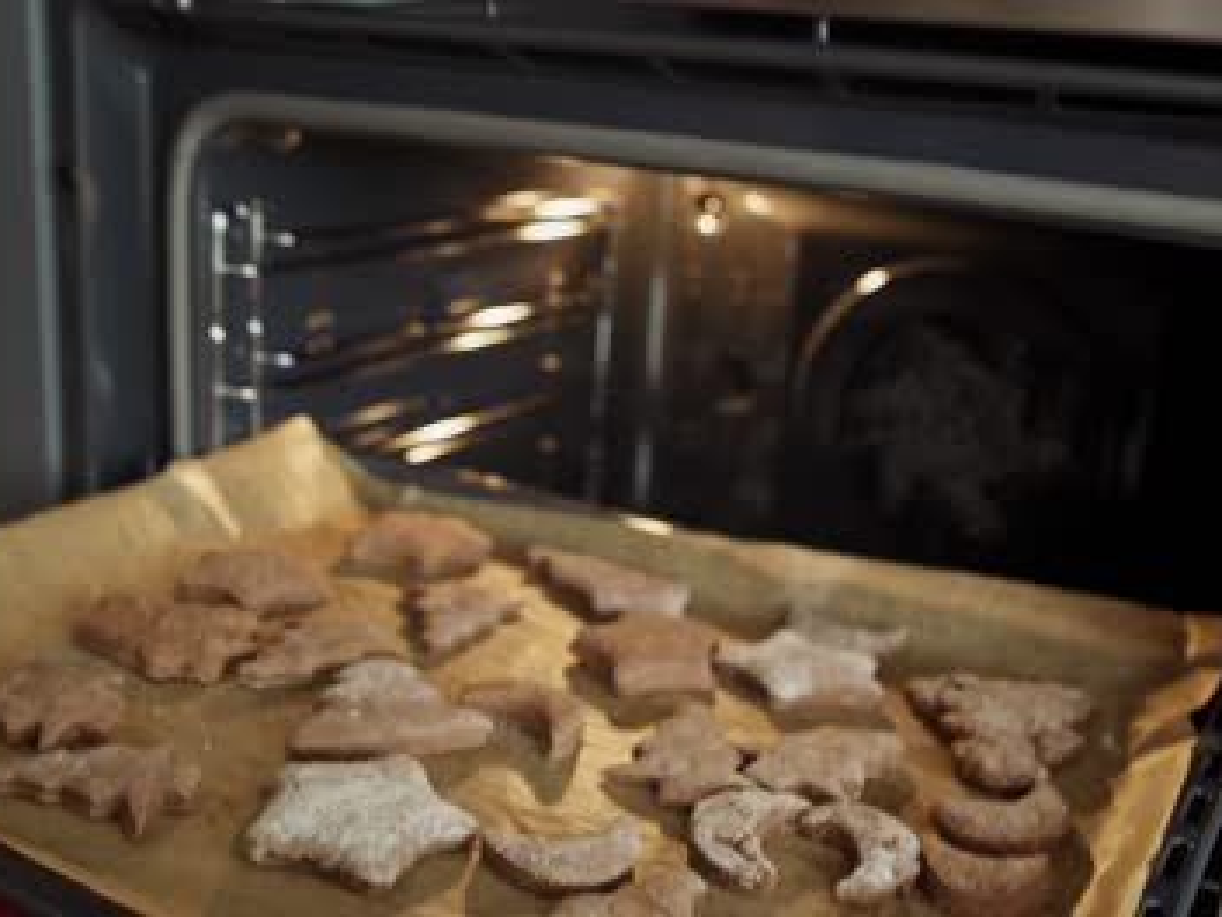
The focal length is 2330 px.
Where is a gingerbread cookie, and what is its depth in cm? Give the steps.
Location: (359, 821)
Endpoints: (248, 828), (473, 821)
Apparent size = √((473 − 248)² + (828 − 821)²) = 225 px
Real size ≈ 7.0 cm
Distance = focal length × real size / apparent size = 2330 × 7.0 / 225 = 72.5 cm
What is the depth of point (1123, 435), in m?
0.944
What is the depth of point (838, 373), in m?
1.015
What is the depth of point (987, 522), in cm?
98.5
